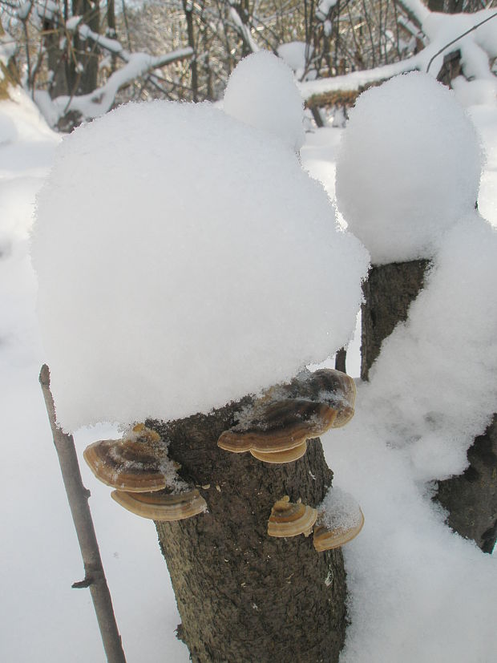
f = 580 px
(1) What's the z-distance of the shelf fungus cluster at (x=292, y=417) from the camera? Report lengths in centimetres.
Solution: It's 38.5 cm away.
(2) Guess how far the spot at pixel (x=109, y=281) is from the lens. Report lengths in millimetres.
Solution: Around 327 mm.
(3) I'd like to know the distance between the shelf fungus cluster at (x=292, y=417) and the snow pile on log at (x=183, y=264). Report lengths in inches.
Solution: My estimate is 5.1 in.
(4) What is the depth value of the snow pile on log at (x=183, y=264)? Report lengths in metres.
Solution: About 0.324 m.
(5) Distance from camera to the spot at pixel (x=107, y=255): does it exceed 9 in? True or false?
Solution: true
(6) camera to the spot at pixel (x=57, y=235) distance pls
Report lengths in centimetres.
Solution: About 34.1 cm.
